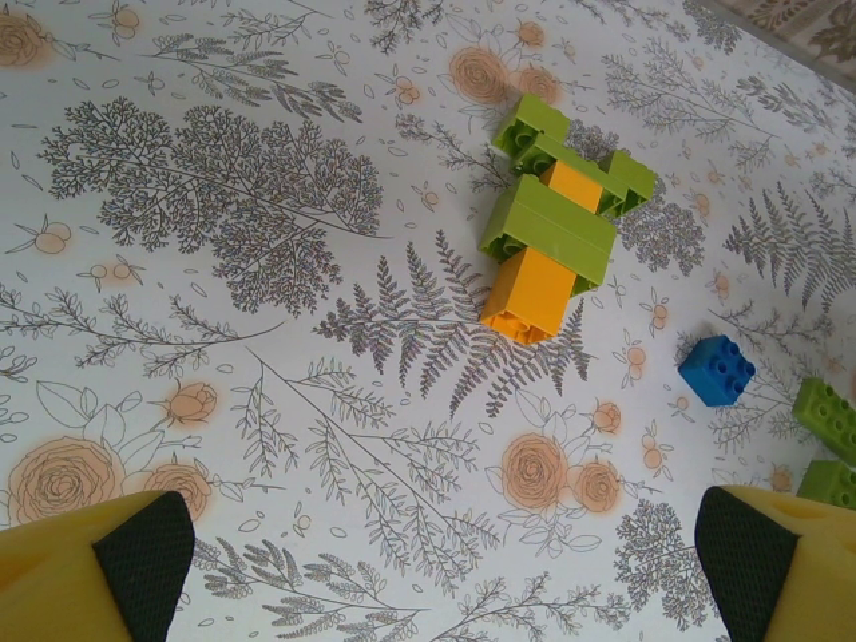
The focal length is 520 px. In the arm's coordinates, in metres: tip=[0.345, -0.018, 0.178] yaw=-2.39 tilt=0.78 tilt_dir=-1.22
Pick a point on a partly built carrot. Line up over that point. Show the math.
Partly built carrot: at (549, 228)
Spot straight below the gripper: (317, 480)
Error right in the image ≈ 0.112 m
Error up in the image ≈ 0.125 m
Image right, in the arm's axes = (cos(yaw), sin(yaw)) = (cos(-2.39), sin(-2.39)) = (-0.731, -0.683)
Image up, in the arm's axes = (-sin(yaw), cos(yaw)) = (0.683, -0.731)
Move = error right × image right + error up × image up = 0.112 × (-0.731, -0.683) + 0.125 × (0.683, -0.731) = (0.004, -0.168) m
Goal = tip + move = (0.345, -0.018) + (0.004, -0.168) = (0.349, -0.186) m
Length of the move = √(0.004² + (-0.168)²) = 0.168 m
Lined up before moving (within 0.02 m)? 0.168 ≥ 0.02, so no
